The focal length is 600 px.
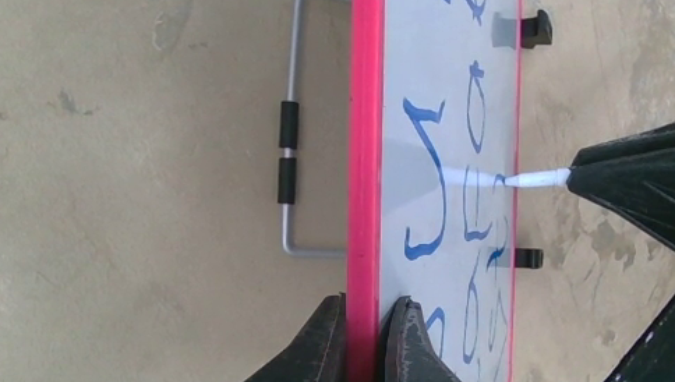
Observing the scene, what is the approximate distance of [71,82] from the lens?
31.3 cm

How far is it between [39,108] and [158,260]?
3.67 inches

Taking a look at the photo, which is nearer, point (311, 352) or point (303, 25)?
point (311, 352)

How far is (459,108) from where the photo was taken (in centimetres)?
20.3

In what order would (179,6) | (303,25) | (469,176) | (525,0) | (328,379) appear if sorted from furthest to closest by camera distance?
(525,0) > (303,25) > (179,6) > (469,176) > (328,379)

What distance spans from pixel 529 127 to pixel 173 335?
264 mm

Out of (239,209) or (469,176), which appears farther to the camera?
(239,209)

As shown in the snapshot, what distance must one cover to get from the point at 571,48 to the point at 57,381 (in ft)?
1.25

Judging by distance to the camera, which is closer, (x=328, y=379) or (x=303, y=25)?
(x=328, y=379)

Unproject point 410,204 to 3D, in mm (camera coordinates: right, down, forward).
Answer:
(18, 3, 147)

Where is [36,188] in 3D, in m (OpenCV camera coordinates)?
(-0.145, -0.001, 0.308)

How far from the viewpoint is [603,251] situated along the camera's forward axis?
43.0cm

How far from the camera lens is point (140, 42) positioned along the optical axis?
0.32m

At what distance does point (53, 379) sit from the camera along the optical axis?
308 mm

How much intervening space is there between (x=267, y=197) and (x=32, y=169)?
11.5cm

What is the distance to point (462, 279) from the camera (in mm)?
210

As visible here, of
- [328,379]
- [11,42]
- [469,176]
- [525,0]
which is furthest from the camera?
[525,0]

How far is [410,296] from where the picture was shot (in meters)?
0.15

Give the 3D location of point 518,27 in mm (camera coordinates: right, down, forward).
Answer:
(110, -99, 356)

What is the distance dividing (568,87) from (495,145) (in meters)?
0.18

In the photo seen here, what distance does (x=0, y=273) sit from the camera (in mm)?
302

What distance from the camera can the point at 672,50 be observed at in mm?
456

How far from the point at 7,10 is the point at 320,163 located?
0.17m
